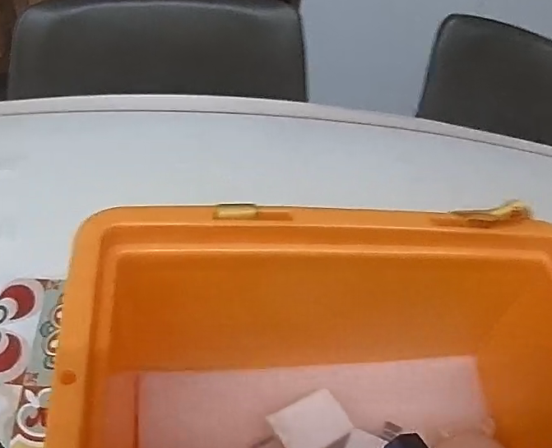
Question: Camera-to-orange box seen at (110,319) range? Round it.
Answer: 8 inches

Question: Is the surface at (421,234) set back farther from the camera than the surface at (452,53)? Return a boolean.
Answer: false

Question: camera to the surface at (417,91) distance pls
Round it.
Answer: 44 inches

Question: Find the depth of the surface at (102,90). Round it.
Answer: 24 inches

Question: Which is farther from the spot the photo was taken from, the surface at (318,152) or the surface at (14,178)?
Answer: the surface at (318,152)

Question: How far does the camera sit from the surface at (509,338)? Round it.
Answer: 13 inches

